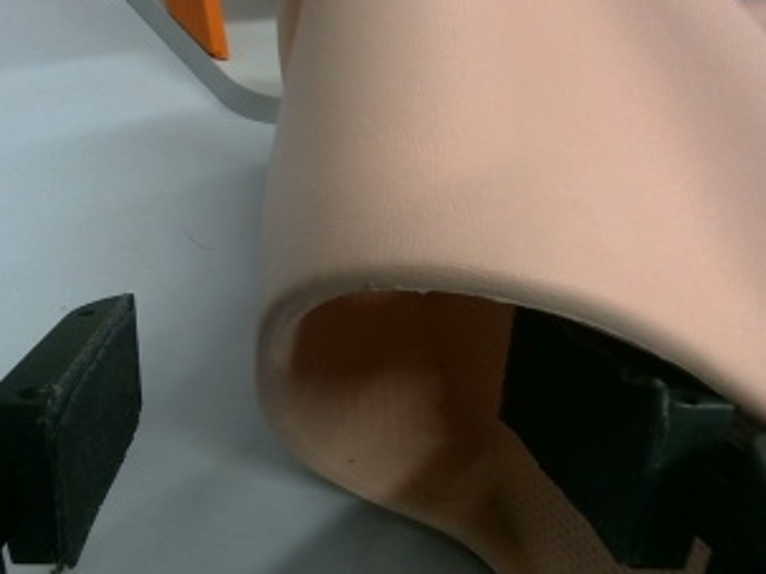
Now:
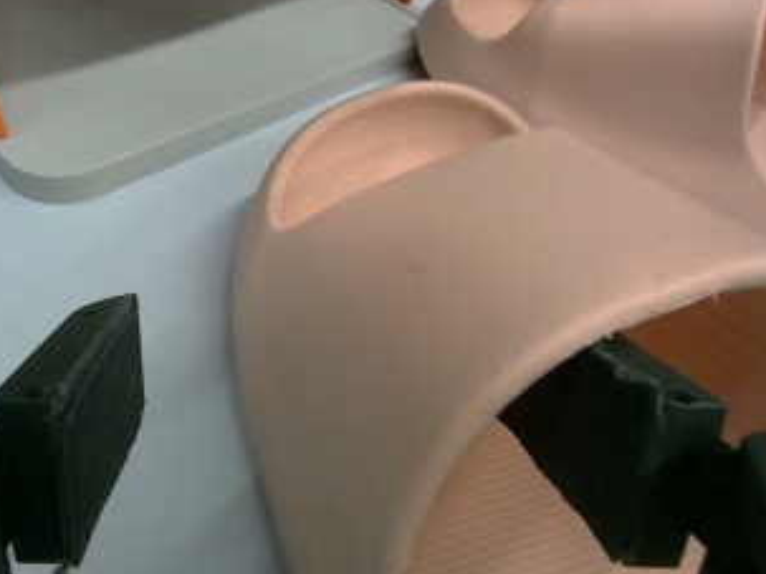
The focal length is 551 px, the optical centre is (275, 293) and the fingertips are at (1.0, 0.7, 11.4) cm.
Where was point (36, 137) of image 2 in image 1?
[250, 62]
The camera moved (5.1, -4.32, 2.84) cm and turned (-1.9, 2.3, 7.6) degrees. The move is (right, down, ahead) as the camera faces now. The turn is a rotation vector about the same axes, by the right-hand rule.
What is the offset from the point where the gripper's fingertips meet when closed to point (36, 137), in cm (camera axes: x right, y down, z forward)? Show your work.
Same point in image 1: (250, 62)
Lens distortion: small
Corrected for the turn = (250, 62) rotated by (1.9, -2.3, -7.6) degrees = (195, 46)
Shift in x = 195 - 36 = 159 px
Pixels from centre = 195 - 275 = -80 px
Depth = (focal length * move right - pixels from centre * move ahead) / shift = (551 * 5.1 - (-80) * 2.84) / 159 = (2810.1 - (-227.2)) / 159 = 3037.3 / 159 = 19.1 cm
Right of the camera = (x - centre x) * depth / focal length = (36 - 275) * 19.1 / 551 = -8.3 cm
Down from the camera = (y - centre y) * depth / focal length = (137 - 293) * 19.1 / 551 = -5.4 cm
Offset = (right, down, depth) - fingertips = (-8.3, -5.4, 19.1) - (1.0, 0.7, 11.4) = (-9.3, -6.1, 7.7) cm
Between the fingers? no
